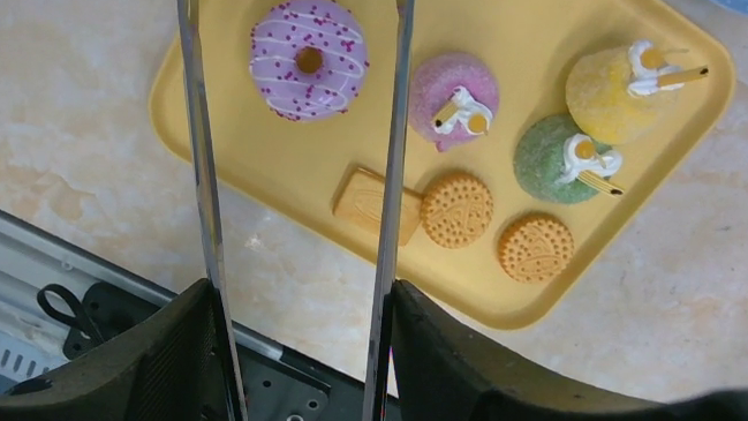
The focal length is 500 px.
**How much lateral travel brings the tool tip in line with the purple donut? (in meters)**
Something like 0.004 m to the right.

**fingertips to the purple donut, forward component along the gripper's pointing direction only? (in meters)**
The purple donut is 0.171 m ahead.

**The yellow tray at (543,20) is on the left or the right of the end effector?**
Confirmed: right.

**How far should I advance the hand so its fingertips are level with the yellow tray? (in meters)**
I'd say 0.200 m.

